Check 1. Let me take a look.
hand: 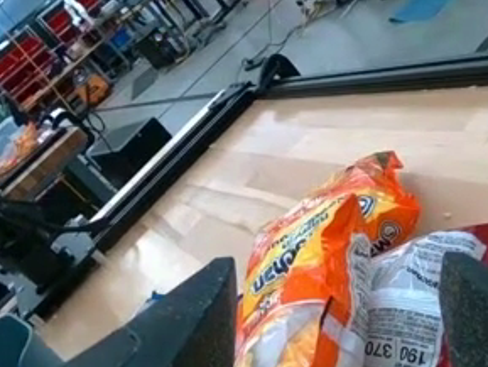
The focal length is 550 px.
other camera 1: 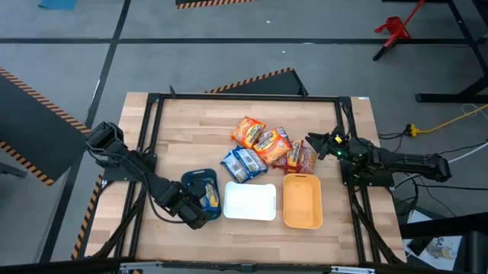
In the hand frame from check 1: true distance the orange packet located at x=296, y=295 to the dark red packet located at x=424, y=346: 6.2 cm
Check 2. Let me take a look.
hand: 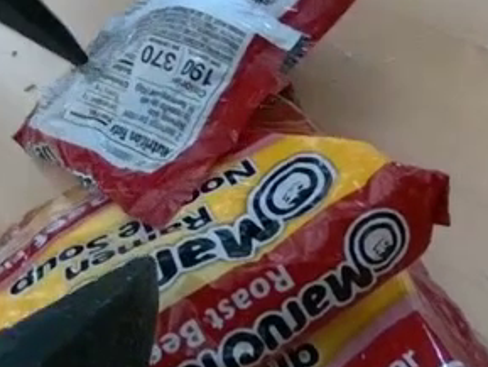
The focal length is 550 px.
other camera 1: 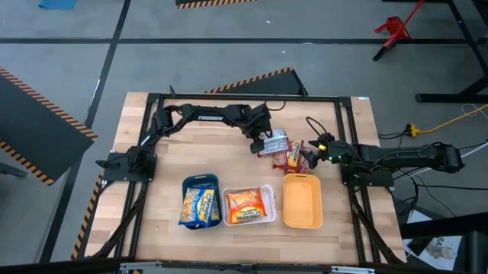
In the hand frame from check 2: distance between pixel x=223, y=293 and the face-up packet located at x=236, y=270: 0.6 cm
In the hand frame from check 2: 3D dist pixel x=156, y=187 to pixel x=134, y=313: 5.4 cm
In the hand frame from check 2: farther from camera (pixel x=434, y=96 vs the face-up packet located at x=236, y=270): pixel x=434, y=96
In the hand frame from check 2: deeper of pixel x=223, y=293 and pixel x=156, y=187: pixel x=156, y=187
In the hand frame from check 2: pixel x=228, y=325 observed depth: 11.2 cm
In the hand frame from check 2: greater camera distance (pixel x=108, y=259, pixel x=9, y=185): pixel x=9, y=185
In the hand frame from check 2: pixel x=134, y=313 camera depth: 9.4 cm
